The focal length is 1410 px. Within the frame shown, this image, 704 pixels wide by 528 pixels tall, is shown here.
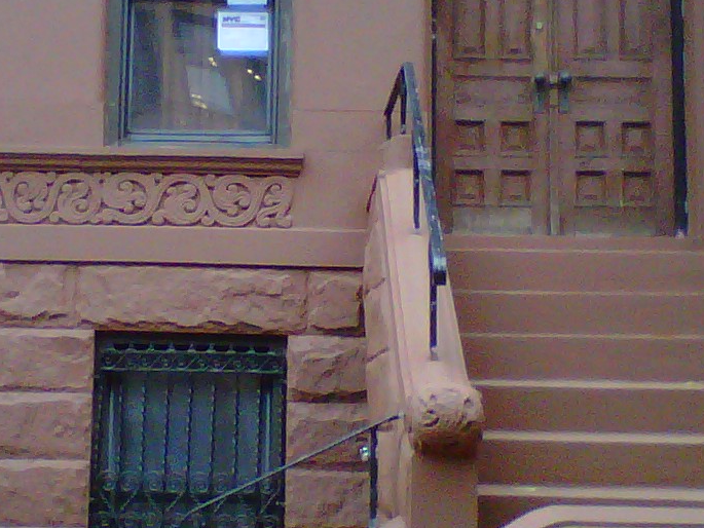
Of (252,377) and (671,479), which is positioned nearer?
(671,479)

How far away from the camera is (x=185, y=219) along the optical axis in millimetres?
8103

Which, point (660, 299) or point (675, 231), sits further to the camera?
point (675, 231)

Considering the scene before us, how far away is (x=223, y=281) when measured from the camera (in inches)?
315

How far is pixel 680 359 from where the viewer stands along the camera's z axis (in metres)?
6.81

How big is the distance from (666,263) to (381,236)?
1566 millimetres

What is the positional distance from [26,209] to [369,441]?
8.20 ft

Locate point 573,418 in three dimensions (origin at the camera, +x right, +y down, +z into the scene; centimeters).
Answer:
(97, 68, 637)

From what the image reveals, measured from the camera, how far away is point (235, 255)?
8.04 m

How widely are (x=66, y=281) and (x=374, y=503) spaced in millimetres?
2325

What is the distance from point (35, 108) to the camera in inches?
321

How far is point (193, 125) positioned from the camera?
27.7ft

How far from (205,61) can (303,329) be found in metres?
1.77

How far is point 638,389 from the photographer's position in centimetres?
640

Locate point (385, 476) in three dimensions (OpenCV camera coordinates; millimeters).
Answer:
(149, 958, 6519)

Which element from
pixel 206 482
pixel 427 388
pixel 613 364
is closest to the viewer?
pixel 427 388

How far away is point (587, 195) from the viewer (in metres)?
8.75

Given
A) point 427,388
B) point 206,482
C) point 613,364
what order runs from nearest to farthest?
point 427,388
point 613,364
point 206,482

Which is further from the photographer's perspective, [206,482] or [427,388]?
[206,482]

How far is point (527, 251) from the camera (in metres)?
7.74

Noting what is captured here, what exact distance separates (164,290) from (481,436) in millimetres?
2788

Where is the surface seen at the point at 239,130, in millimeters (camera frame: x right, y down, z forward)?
(-672, -798, 8431)

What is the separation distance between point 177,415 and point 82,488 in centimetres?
68
